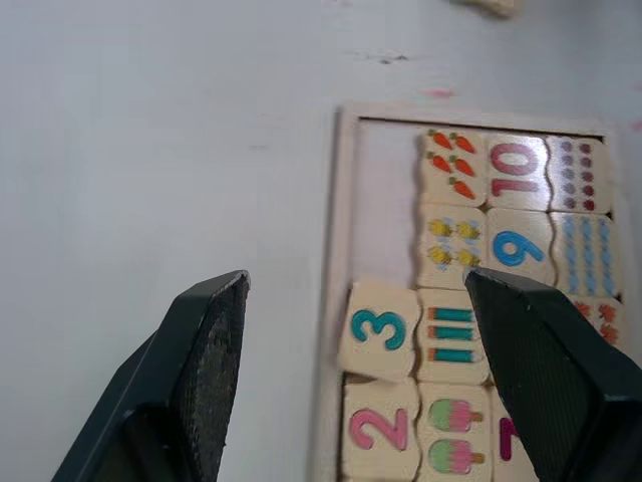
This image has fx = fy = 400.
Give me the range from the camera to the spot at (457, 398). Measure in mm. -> approx. 150 millimeters
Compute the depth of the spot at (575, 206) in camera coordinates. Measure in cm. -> approx. 16.9 centimeters
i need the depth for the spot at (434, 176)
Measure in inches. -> approx. 6.8 inches
